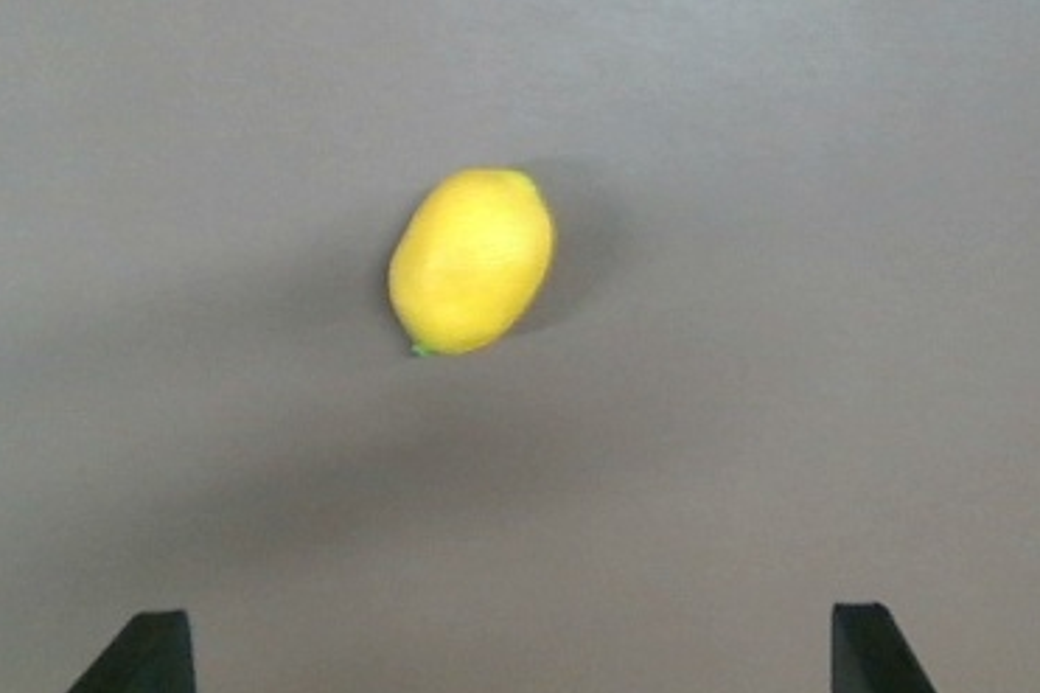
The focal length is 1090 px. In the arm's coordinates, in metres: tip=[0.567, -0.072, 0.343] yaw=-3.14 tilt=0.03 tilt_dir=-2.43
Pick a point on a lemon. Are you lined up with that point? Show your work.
Lemon: pixel (477, 248)
Where the gripper would land: (542, 279)
Offset right in the picture ≈ -0.026 m
Offset up in the picture ≈ 0.022 m
Picture right, in the arm's axes = (cos(yaw), sin(yaw)) = (cos(-3.14), sin(-3.14)) = (-1.000, -0.002)
Picture up, in the arm's axes = (-sin(yaw), cos(yaw)) = (0.002, -1.000)
Move = offset right * picture right + offset up * picture up = -0.026 * (-1.000, -0.002) + 0.022 * (0.002, -1.000) = (0.026, -0.022) m
Target = tip + move = (0.567, -0.072) + (0.026, -0.022) = (0.593, -0.094) m
Length of the move = sqrt(0.026^2 + (-0.022)^2) = 0.034 m
Lined up (within 0.02 m)? 0.034 >= 0.02, so no
